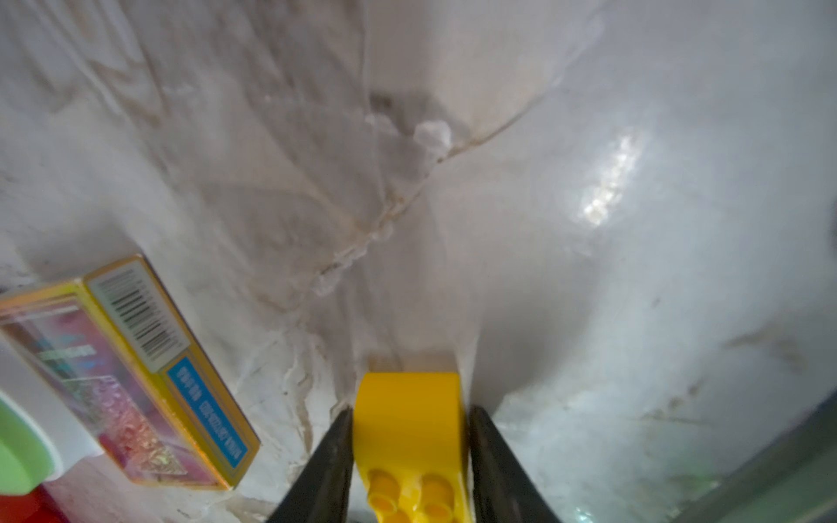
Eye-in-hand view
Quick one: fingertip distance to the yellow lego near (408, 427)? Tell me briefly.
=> The distance from the fingertips to the yellow lego near (408, 427) is 1.6 cm.
